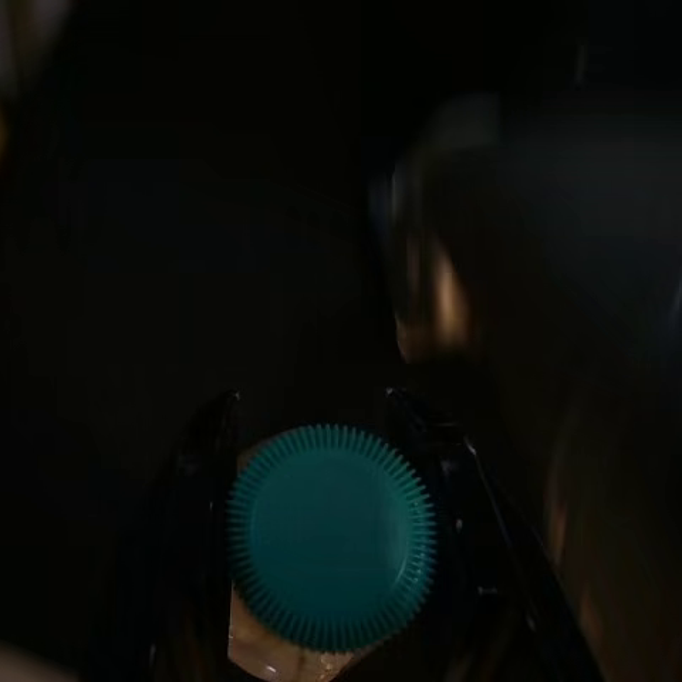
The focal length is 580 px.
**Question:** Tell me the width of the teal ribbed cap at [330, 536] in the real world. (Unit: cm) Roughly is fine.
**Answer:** Approximately 3 cm.

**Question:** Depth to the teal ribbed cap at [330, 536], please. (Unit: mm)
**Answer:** Approximately 76 mm.

